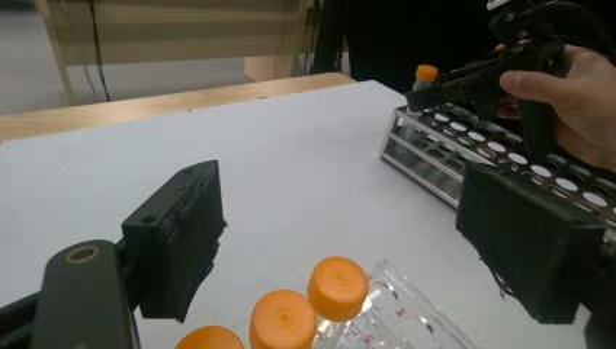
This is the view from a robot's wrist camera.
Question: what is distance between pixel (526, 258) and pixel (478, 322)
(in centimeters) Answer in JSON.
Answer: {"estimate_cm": 21.0}

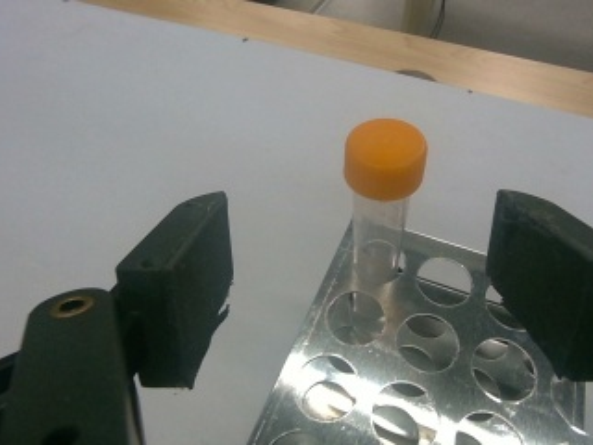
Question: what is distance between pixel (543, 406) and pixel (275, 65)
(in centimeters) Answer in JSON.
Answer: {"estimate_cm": 31.2}

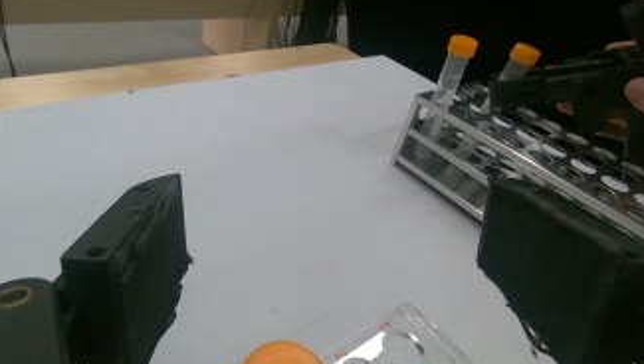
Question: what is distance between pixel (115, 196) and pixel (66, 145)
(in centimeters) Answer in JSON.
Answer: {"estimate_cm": 7.7}

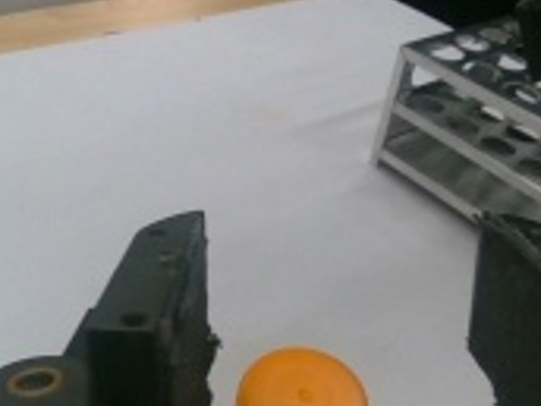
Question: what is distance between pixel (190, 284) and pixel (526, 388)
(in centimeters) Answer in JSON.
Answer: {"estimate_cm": 4.8}

